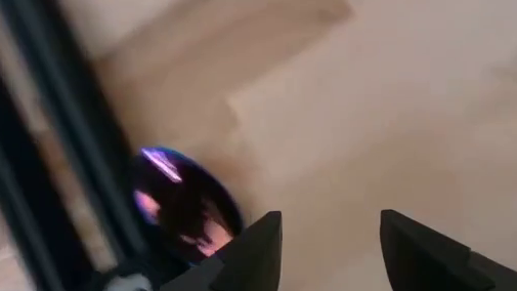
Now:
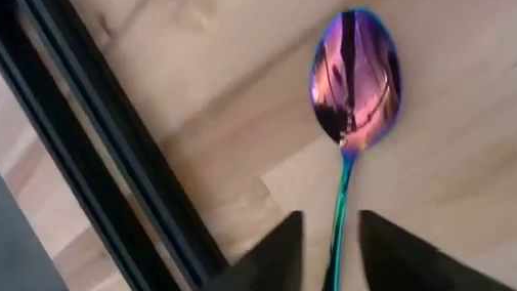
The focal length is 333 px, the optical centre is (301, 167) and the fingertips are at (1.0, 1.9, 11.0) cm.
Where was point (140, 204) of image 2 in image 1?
[61, 144]
